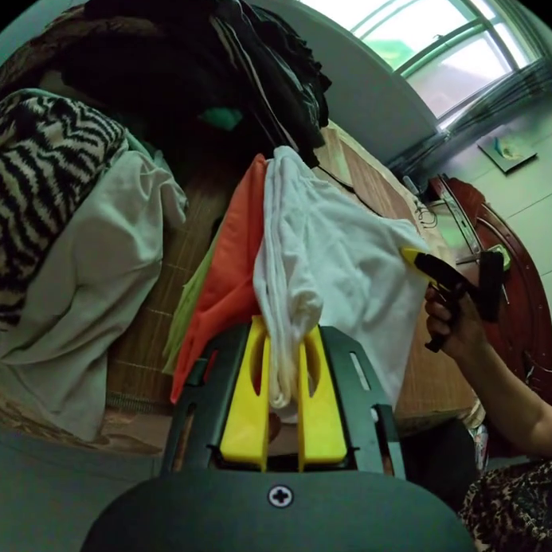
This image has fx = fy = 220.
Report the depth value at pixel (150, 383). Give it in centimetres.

21.5 cm.

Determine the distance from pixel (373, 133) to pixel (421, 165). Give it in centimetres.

72.4 cm.

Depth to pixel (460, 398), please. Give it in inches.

28.9 in.

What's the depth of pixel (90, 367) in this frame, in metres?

0.174 m.

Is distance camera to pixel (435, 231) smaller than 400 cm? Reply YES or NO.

YES.

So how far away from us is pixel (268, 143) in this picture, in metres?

0.493 m.

